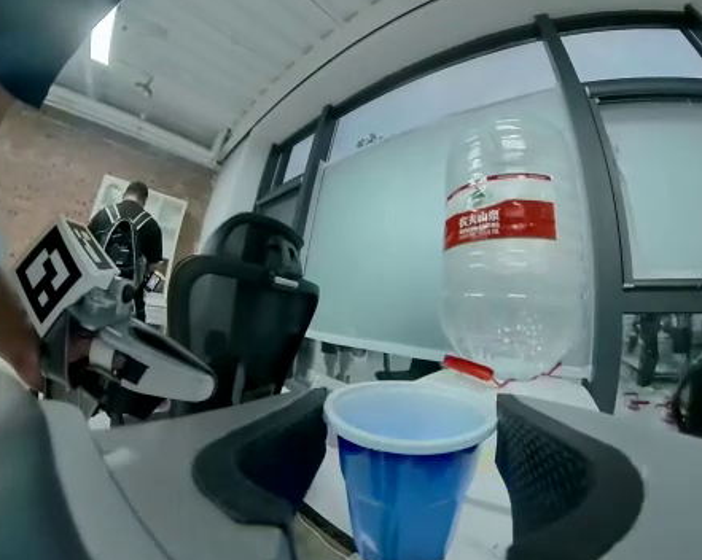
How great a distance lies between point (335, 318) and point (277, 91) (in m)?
1.972

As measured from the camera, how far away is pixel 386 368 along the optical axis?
113.1 centimetres

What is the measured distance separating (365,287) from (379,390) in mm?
1128

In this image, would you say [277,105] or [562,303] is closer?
[562,303]

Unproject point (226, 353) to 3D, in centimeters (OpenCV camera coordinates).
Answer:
(-31.4, 18.1, 58.3)

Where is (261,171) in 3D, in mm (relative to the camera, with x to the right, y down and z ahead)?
(-914, -1066, 2303)

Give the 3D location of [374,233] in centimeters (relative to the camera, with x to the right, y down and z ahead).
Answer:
(12.0, -24.6, 124.2)

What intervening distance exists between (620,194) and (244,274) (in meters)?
1.125

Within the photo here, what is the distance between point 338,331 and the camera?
132.2 centimetres

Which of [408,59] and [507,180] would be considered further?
[408,59]

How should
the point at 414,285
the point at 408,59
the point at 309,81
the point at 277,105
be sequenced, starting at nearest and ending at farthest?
the point at 414,285 < the point at 408,59 < the point at 309,81 < the point at 277,105

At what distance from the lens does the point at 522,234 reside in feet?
0.812

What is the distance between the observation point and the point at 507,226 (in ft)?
0.856

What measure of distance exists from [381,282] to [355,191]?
604 mm

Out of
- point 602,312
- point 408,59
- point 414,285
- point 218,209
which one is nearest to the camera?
point 602,312

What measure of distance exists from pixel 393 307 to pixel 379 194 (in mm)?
618

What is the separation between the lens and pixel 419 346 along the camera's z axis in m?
0.965

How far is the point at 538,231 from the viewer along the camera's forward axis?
0.238 metres

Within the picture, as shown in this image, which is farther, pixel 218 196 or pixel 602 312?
pixel 218 196

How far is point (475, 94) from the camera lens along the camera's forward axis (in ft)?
3.098

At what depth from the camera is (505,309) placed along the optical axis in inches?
10.18

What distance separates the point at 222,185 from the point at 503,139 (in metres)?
2.883

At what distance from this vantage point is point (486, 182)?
0.290 metres
